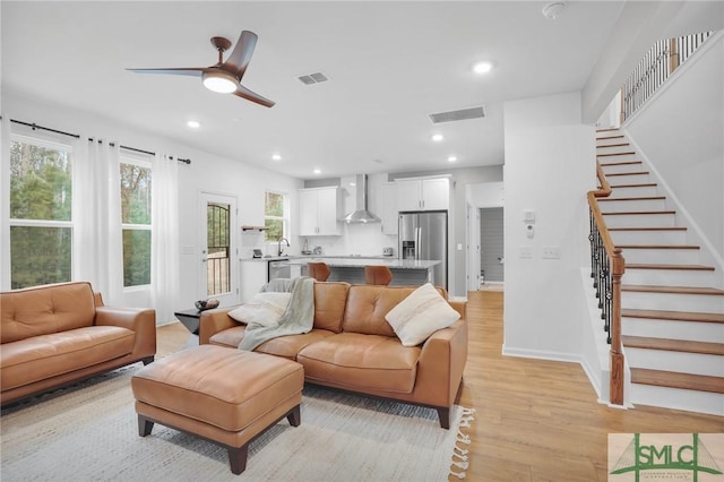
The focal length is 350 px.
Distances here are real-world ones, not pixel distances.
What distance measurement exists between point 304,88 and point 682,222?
415 cm

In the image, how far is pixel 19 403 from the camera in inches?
101

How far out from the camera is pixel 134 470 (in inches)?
72.4

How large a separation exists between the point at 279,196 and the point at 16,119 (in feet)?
14.6

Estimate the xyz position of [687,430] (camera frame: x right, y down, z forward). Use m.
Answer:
(2.06, 1.20, 2.21)

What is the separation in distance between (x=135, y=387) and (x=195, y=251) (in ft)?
12.0

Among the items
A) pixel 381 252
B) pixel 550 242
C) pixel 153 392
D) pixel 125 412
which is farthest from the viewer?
pixel 381 252

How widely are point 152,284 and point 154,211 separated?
102 centimetres

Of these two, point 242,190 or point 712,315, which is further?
point 242,190

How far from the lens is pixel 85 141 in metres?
4.06

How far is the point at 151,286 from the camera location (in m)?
4.82

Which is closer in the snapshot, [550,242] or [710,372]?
[710,372]

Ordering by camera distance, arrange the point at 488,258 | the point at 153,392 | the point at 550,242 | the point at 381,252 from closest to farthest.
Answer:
the point at 153,392, the point at 550,242, the point at 381,252, the point at 488,258

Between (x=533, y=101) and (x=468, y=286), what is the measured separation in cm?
530

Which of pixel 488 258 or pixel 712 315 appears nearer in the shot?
pixel 712 315

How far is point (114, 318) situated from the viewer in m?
3.24

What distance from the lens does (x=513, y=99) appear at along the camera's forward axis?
361 centimetres

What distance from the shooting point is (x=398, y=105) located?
3.88m

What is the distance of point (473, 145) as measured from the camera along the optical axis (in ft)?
17.7

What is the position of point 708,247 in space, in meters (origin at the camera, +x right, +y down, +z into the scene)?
(3.25, 0.06, 3.26)

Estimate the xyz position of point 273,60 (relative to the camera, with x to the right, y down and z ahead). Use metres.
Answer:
(-0.73, -1.49, 2.88)

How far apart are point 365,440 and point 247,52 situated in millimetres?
2575

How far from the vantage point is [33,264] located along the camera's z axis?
3.72 meters
